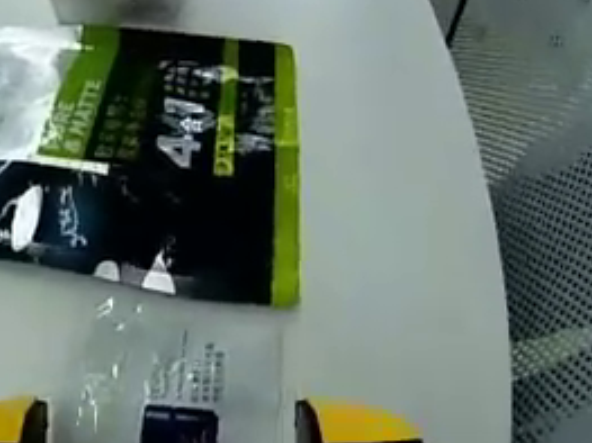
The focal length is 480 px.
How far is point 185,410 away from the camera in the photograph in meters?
0.132

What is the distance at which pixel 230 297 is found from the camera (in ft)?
0.493

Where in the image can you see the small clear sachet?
(169,408)

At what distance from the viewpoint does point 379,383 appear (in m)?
0.151

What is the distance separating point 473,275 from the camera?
0.591 feet

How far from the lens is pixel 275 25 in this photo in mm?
221

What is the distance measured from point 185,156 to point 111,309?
6.2cm

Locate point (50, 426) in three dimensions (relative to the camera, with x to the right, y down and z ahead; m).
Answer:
(-0.068, 0.062, 0.118)

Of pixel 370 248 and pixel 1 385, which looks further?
pixel 370 248

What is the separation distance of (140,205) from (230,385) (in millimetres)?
67

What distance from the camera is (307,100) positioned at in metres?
0.200

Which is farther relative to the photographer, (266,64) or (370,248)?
(266,64)

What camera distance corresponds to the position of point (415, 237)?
0.593ft

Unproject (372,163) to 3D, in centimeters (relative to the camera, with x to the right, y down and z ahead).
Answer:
(3.2, -2.3, 19.3)

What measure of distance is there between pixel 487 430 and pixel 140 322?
0.129 m

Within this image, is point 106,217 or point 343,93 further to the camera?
point 343,93

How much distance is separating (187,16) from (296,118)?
7.7cm

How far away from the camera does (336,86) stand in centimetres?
20.9
